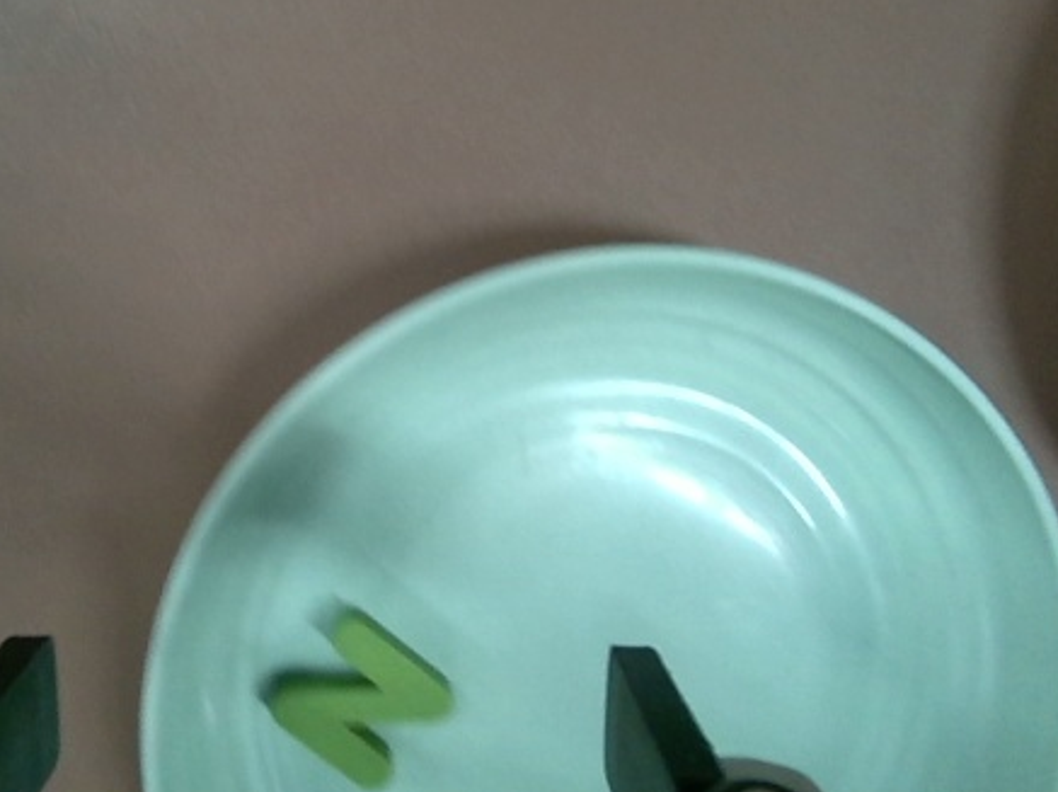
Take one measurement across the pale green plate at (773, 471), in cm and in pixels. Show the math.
True span ≈ 18.6 cm
Edges: (153, 631), (1056, 517)
Span in the image = sqrt((1056 - 153)^2 + (631 - 517)^2) = 910 px
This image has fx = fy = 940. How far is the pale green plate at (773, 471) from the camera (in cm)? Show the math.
Distance from the camera = focal length * true span / span in the image = 940 * 18.6 / 910 = 19.2 cm
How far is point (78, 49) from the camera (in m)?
0.19
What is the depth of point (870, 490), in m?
0.21
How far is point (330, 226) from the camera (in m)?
0.20
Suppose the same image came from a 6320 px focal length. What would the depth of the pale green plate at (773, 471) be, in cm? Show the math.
Distance from the camera = focal length * true span / span in the image = 6320 * 18.6 / 910 = 129.2 cm
